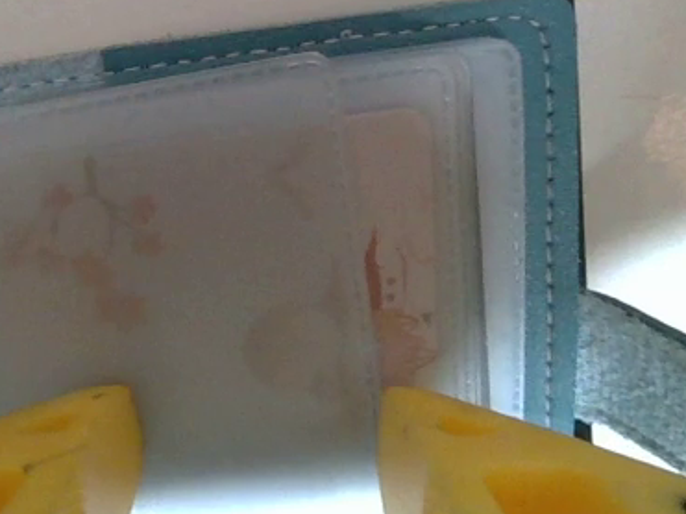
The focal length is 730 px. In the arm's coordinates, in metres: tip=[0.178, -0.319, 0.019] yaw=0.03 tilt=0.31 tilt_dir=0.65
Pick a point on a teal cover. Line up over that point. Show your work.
Teal cover: at (553, 189)
Where the gripper would land: (246, 404)
Error right in the picture ≈ 0.045 m
Error up in the picture ≈ 0.026 m
Picture right, in the arm's axes = (cos(yaw), sin(yaw)) = (cos(0.03), sin(0.03)) = (1.000, 0.030)
Picture up, in the arm's axes = (-sin(yaw), cos(yaw)) = (-0.030, 1.000)
Move = error right × picture right + error up × picture up = 0.045 × (1.000, 0.030) + 0.026 × (-0.030, 1.000) = (0.044, 0.027) m
Target = tip + move = (0.178, -0.319) + (0.044, 0.027) = (0.222, -0.292) m
Distance to move = √(0.044² + 0.027²) = 0.052 m
Lined up to begin with (within 0.02 m)? 0.052 ≥ 0.02, so no
